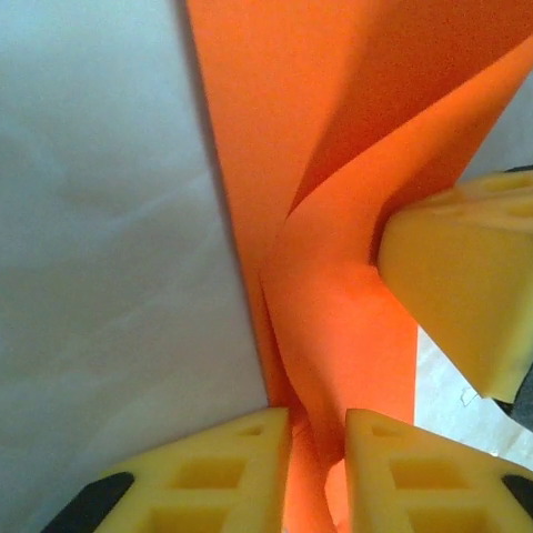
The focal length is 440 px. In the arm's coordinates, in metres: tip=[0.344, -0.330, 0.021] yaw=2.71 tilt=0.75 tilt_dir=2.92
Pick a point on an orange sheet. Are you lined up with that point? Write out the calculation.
Orange sheet: at (353, 108)
Going straight down, the gripper lands at: (308, 424)
Error right in the picture ~ 0.011 m
Error up in the picture ~ 0.065 m
Picture right, in the arm's axes = (cos(yaw), sin(yaw)) = (cos(2.71), sin(2.71)) = (-0.908, 0.418)
Picture up, in the arm's axes = (-sin(yaw), cos(yaw)) = (-0.418, -0.908)
Move = error right * picture right + error up * picture up = 0.011 * (-0.908, 0.418) + 0.065 * (-0.418, -0.908) = (-0.037, -0.054) m
New position = tip + move = (0.344, -0.330) + (-0.037, -0.054) = (0.307, -0.384) m
Distance to move = sqrt((-0.037)**2 + (-0.054)**2) = 0.065 m
Lined up (within 0.02 m)? 0.065 >= 0.02, so no
